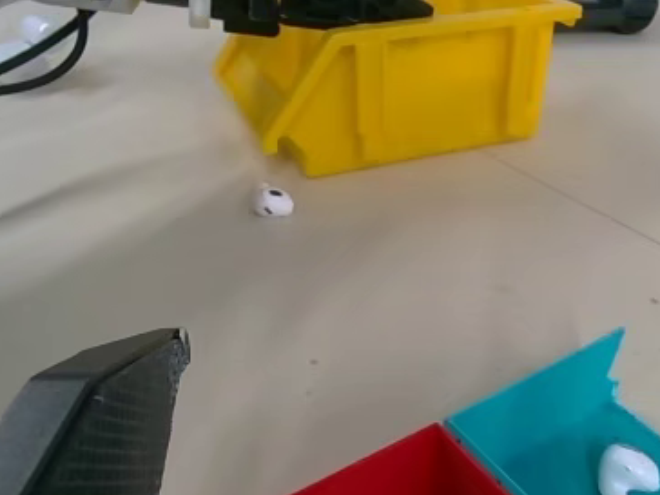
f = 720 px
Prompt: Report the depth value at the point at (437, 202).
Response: 0.390 metres

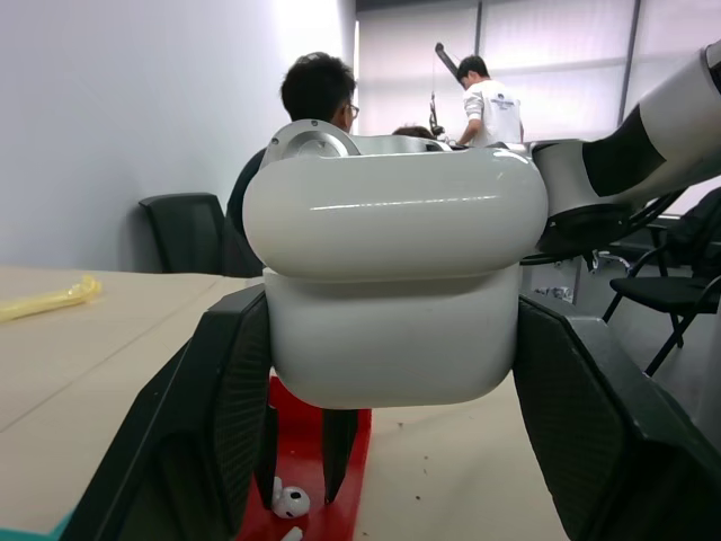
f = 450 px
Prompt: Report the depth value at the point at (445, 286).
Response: 0.084 metres

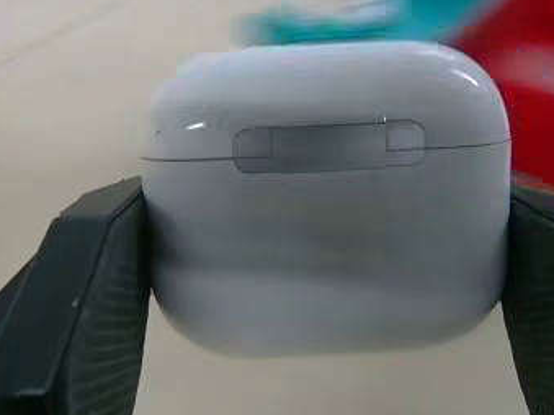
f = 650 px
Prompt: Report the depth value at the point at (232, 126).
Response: 0.084 metres

